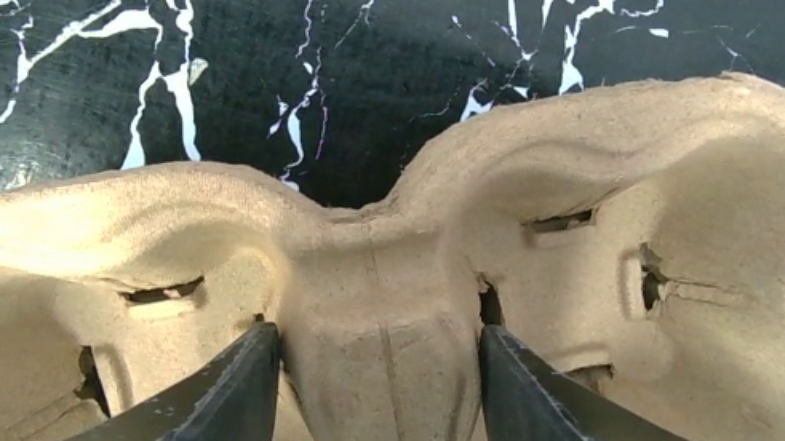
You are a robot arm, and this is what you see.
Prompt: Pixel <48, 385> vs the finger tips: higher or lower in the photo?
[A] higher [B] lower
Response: B

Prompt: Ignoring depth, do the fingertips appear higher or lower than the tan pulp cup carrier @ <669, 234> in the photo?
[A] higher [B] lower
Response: B

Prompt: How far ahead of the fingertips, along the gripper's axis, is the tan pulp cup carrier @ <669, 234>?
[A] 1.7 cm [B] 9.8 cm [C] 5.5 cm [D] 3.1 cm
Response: D

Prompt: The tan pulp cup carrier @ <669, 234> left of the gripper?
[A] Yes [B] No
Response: B

